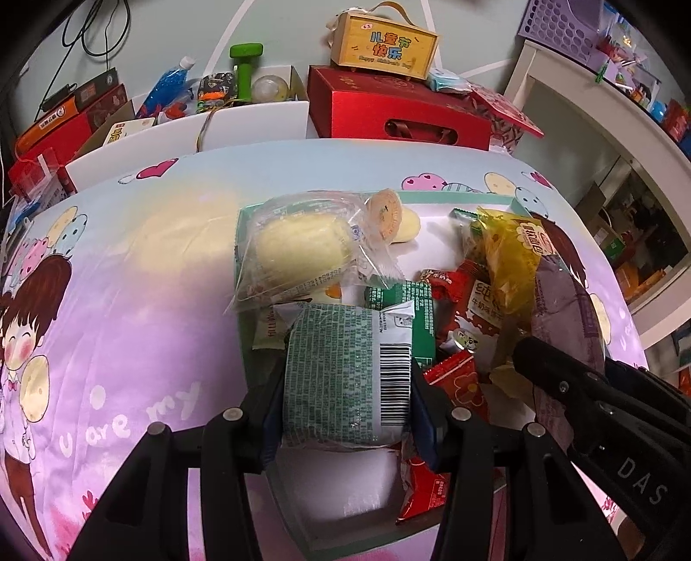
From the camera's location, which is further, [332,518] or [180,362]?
[180,362]

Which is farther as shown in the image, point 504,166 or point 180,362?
point 504,166

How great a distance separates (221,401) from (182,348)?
0.148ft

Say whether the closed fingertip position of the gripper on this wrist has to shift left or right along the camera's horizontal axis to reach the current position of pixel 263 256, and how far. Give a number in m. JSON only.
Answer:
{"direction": "left", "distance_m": 0.043}

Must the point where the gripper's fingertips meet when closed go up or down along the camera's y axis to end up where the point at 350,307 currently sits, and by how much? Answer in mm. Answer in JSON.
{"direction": "up", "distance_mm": 30}

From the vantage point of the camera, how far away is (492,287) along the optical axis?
0.555ft

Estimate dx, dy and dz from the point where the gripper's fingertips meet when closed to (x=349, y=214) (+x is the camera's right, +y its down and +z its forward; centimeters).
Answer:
(0.3, -8.3, 2.0)

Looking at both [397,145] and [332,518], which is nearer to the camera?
[332,518]

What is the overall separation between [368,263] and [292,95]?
0.504m

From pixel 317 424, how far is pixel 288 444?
1.6cm

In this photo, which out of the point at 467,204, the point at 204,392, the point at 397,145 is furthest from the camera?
the point at 397,145

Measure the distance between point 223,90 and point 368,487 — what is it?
64.0 centimetres

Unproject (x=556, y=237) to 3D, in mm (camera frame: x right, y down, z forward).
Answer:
(271, -76, 254)

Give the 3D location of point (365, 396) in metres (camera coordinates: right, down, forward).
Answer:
(0.008, 0.037, 0.094)

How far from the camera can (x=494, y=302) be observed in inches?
6.57

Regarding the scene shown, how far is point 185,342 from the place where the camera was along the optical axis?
0.503 ft

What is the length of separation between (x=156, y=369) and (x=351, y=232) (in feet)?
0.508

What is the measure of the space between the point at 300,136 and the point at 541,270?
346mm

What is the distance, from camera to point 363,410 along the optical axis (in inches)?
3.63

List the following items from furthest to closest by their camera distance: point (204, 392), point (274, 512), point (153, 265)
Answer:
point (153, 265)
point (204, 392)
point (274, 512)

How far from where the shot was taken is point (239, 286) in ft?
0.471

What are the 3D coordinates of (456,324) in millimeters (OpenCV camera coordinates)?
(69, 17, 154)

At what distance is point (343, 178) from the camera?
10.20 inches

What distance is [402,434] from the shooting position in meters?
0.090

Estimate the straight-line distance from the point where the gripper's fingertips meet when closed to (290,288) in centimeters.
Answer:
5.0

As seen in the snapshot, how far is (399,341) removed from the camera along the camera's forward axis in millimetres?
104

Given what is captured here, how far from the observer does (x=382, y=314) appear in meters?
0.109
